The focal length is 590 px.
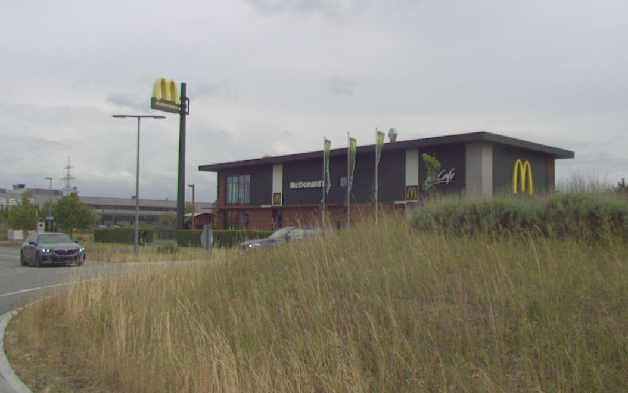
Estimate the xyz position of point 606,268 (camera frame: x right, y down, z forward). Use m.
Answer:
(3.59, 0.86, 7.37)

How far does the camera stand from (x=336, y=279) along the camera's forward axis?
7875 millimetres

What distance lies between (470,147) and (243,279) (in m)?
42.9

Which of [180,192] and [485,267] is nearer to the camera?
[485,267]

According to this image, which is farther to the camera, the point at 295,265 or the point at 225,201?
the point at 225,201

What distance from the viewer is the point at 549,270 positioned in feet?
24.2

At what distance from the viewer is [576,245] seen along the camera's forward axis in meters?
8.80

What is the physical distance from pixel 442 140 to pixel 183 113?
39536 millimetres

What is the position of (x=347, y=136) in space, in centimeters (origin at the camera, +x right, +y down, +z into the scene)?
(303, -523, 5336)

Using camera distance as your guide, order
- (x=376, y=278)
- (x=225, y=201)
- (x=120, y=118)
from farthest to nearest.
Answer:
(x=225, y=201), (x=120, y=118), (x=376, y=278)

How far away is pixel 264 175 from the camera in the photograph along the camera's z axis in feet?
228

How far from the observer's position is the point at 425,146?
166 ft

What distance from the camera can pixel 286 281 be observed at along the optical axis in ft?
26.7

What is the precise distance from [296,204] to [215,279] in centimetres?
5445

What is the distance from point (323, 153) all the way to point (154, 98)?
28.8 metres

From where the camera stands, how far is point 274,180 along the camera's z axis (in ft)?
223

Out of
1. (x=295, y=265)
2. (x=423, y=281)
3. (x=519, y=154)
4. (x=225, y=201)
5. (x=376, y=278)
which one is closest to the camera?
(x=423, y=281)

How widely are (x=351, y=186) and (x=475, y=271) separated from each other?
4643 centimetres

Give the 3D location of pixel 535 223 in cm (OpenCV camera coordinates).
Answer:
(360, 43, 975)

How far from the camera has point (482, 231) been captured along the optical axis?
10.5m

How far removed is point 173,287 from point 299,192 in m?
53.0

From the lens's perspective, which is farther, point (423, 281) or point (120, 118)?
point (120, 118)

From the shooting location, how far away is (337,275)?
26.3ft
